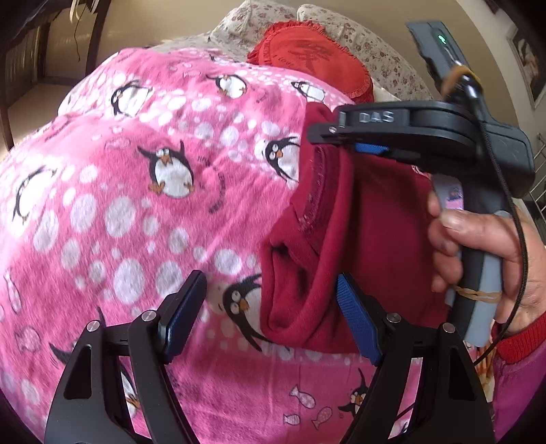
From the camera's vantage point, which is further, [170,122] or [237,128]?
[237,128]

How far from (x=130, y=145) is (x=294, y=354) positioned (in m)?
0.19

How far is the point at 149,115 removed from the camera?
0.515ft

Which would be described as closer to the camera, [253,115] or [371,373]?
[371,373]

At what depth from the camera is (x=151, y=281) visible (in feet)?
0.33

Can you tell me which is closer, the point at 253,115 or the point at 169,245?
the point at 169,245

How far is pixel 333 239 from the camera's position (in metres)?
0.12

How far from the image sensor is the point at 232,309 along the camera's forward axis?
12.3 centimetres

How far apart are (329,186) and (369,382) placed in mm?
177

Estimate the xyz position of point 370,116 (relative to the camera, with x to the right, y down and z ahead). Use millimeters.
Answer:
(57, -61, 98)

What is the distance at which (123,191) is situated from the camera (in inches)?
4.19

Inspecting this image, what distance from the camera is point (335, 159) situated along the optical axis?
0.14 m

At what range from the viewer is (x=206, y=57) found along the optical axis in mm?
308

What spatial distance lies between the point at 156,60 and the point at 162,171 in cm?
17.5

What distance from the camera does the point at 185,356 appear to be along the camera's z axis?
0.308 feet

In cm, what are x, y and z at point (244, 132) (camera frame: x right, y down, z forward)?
(-2.4, -8.8, 18.8)

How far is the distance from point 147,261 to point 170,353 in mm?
60
